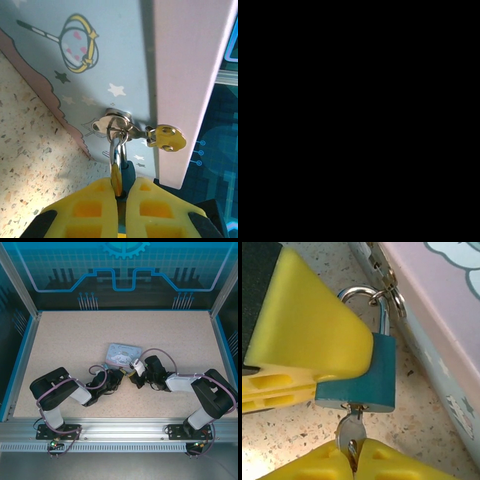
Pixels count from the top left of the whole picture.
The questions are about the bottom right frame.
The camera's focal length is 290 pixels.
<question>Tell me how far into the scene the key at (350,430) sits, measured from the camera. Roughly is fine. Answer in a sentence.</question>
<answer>It's roughly 0.09 meters from the lens.</answer>
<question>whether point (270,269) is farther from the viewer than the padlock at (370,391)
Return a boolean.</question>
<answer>false</answer>
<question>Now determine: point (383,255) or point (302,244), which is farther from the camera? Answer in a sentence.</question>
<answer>The more distant is point (302,244).</answer>
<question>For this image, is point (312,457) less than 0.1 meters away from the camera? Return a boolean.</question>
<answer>true</answer>
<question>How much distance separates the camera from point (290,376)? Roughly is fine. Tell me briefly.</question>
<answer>Roughly 0.08 meters from the viewpoint.</answer>
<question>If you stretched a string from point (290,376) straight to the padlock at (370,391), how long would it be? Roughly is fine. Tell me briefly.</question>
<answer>Roughly 0.03 meters in a straight line.</answer>
